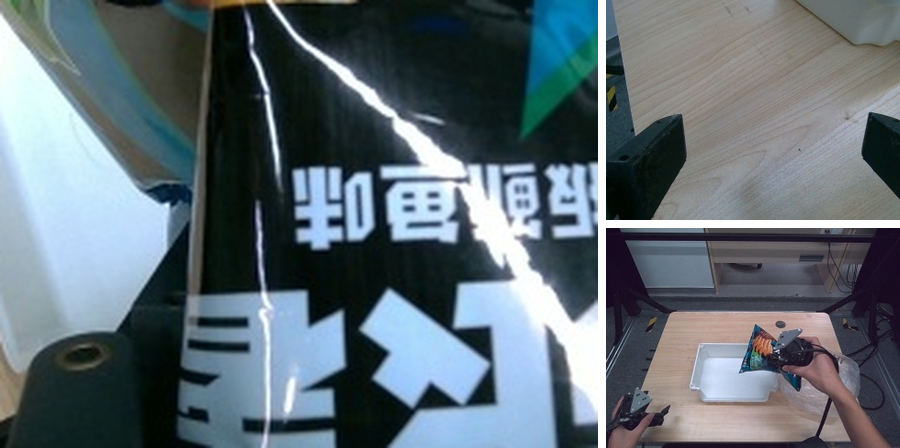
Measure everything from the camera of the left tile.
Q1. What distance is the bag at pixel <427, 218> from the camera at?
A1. 2.3 inches

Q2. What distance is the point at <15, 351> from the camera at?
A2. 9.2 inches

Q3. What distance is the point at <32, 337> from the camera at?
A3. 9.8 inches

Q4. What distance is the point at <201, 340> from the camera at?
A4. 2.5 inches

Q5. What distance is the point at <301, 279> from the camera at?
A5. 2.3 inches

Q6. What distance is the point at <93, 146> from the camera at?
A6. 11.5 inches

